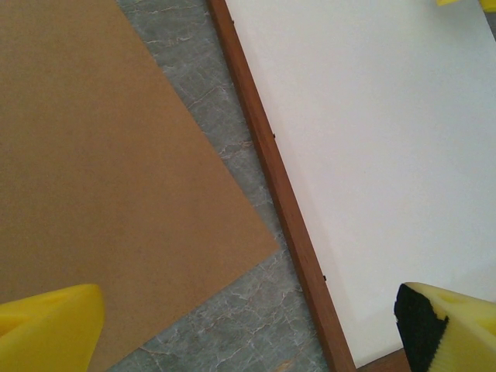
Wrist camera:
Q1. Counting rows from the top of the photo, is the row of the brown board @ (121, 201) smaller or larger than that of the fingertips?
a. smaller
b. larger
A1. a

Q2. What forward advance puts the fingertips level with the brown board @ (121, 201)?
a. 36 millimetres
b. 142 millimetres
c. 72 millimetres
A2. b

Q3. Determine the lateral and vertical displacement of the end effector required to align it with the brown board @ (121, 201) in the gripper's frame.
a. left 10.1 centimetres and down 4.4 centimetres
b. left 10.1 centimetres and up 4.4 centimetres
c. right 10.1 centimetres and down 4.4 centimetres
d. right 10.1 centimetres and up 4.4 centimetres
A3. a

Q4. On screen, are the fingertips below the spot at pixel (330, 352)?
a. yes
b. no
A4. b

